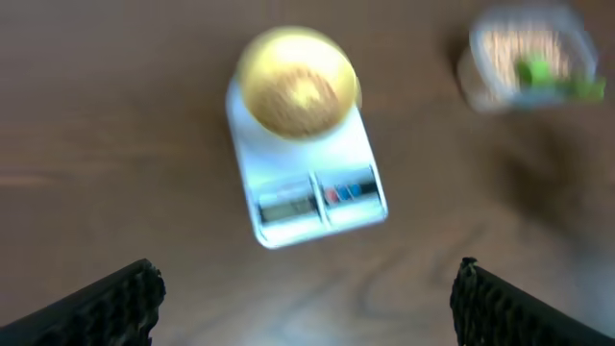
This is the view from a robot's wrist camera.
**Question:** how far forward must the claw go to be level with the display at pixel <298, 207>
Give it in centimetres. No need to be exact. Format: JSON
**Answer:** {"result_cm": 22}

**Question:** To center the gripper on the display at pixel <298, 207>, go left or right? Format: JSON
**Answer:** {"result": "left"}

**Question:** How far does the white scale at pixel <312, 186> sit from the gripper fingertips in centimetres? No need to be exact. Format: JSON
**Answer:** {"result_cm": 26}

